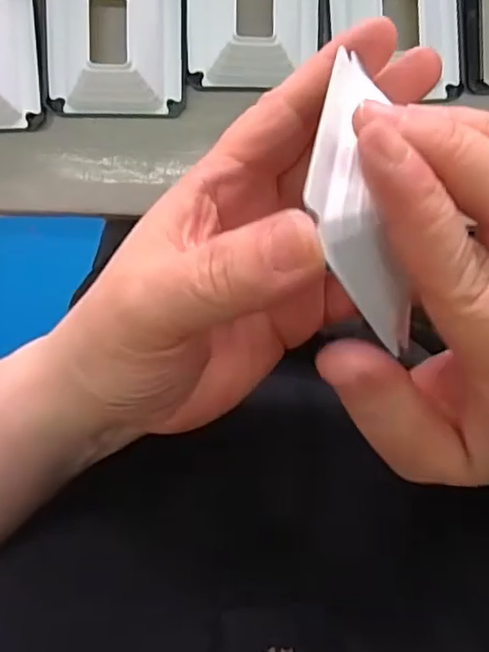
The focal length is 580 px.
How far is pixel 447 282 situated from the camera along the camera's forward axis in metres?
0.13

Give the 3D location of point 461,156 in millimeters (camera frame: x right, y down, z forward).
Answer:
(50, -39, 128)

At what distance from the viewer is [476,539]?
202mm

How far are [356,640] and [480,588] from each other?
4.4 centimetres

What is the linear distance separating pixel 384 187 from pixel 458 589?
0.14 m

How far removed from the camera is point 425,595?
0.19 meters

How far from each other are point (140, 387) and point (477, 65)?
0.24 meters

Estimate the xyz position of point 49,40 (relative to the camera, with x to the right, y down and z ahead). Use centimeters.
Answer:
(-9.6, -14.1, 27.5)

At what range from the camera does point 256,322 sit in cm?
19.9

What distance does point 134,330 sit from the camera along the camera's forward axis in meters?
0.15

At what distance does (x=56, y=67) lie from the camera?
0.28 m

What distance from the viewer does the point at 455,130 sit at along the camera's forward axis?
0.425ft

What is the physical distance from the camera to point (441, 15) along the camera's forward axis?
26.7 centimetres

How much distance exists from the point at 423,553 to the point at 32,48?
10.72 inches

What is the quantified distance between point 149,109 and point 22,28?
0.231ft

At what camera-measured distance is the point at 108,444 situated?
214 mm

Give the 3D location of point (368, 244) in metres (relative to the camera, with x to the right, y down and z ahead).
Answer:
(0.030, -0.020, 0.138)

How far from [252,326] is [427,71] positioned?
102 millimetres
